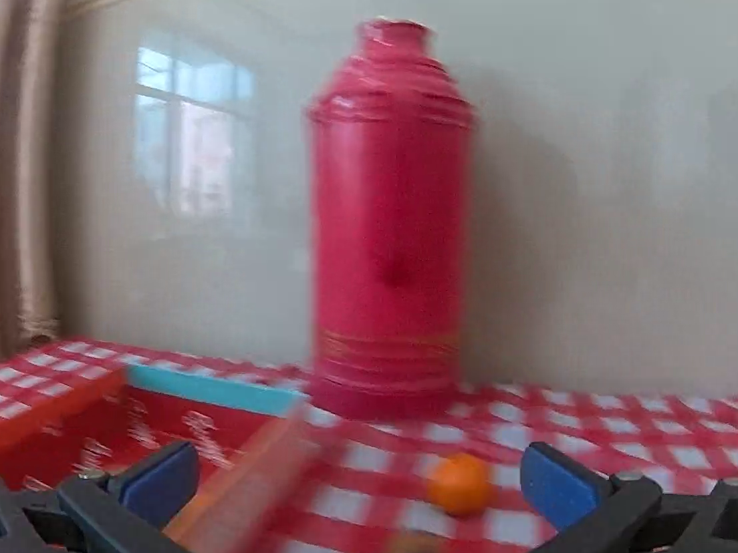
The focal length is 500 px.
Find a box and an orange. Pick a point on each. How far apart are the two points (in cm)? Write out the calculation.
Box: at (234, 494), depth ≈ 24.0 cm
Orange: at (460, 488), depth ≈ 28.7 cm
Offset in the image plane ≈ 12.6 cm
Depth offset = 28.7 − 24.0 = 4.7 cm
Straight-line distance = √(offset in the image plane² + depth offset²) = √(12.6² + 4.7²) = 13.4 cm
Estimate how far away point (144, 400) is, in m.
0.378
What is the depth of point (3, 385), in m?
0.443
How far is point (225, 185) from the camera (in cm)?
58.3
